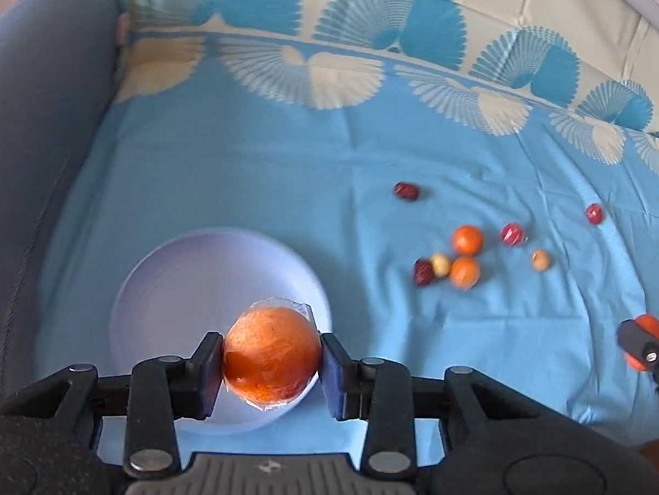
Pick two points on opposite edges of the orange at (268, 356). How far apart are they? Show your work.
Actual size ≈ 3.4 cm
Endpoints: (239, 396), (300, 314)
Size in pixels = sqrt((300 - 239)^2 + (396 - 314)^2) = 102 px
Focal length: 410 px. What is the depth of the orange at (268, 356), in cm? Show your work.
Depth = focal length * actual size / size in pixels = 410 * 3.4 / 102 = 13.7 cm
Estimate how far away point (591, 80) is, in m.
0.60
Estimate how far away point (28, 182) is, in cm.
34.7
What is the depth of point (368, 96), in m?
0.58
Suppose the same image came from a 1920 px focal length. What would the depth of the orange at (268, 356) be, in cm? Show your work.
Depth = focal length * actual size / size in pixels = 1920 * 3.4 / 102 = 64.0 cm
